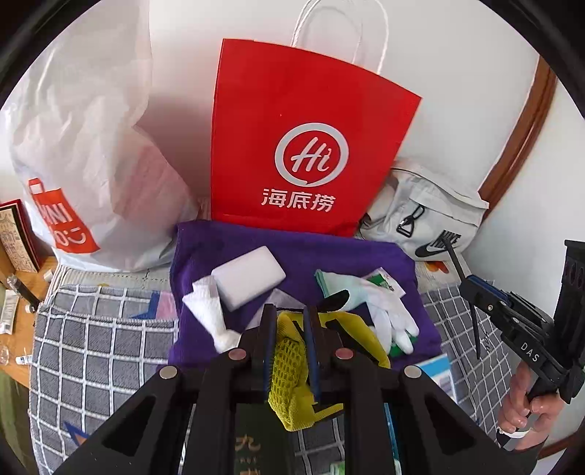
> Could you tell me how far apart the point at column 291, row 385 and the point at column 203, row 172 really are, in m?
0.333
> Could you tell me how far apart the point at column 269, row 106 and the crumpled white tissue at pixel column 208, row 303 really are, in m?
0.206
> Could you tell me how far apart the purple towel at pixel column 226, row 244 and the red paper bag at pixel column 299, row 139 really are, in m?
0.165
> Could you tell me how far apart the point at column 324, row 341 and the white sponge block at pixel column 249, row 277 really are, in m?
0.184
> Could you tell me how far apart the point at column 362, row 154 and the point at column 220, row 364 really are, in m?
0.259
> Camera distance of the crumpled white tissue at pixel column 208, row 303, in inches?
8.3
